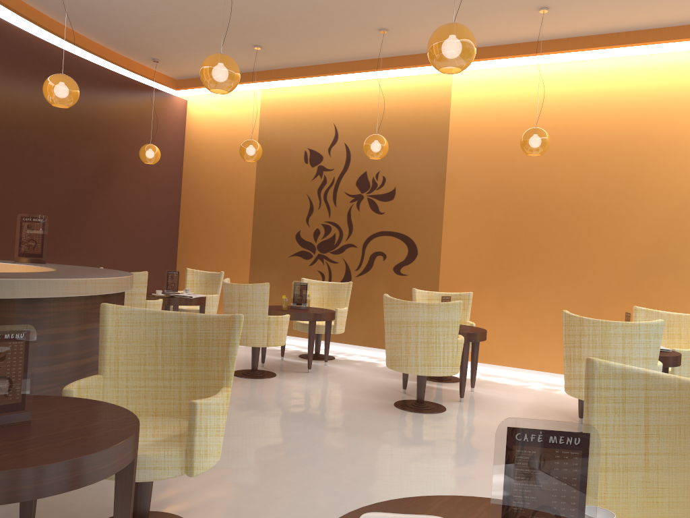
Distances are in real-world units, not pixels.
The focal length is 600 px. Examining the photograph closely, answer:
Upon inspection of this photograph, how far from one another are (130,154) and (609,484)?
27.7 ft

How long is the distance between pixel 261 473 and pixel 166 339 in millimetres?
1094

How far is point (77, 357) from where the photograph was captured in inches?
137

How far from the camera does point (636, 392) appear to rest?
208 cm

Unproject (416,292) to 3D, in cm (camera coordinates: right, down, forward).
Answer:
(84, 40, 708)

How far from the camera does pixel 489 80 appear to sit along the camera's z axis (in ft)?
25.2

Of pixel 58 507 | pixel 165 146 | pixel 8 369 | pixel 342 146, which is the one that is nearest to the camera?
pixel 8 369

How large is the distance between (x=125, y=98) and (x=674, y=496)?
8746 millimetres

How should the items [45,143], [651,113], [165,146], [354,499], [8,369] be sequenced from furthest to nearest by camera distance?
[165,146], [45,143], [651,113], [354,499], [8,369]

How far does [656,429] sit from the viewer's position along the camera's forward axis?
204 centimetres

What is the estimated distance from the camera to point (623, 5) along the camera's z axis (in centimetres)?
594

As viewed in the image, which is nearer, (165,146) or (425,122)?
(425,122)

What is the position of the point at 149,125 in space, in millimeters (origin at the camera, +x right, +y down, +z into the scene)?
(-3053, -2083, 9351)

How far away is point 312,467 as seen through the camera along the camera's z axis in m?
3.73

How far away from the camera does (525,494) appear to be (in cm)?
120

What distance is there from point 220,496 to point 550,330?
5.16m

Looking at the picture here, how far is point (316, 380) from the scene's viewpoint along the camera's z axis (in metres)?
6.39

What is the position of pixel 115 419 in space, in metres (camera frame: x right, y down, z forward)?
(-0.83, 0.58, 2.16)

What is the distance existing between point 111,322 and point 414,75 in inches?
248

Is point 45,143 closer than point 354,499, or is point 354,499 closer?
point 354,499

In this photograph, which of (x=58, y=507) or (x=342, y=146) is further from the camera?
(x=342, y=146)

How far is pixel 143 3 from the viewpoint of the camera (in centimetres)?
664

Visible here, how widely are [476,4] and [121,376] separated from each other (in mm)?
5123
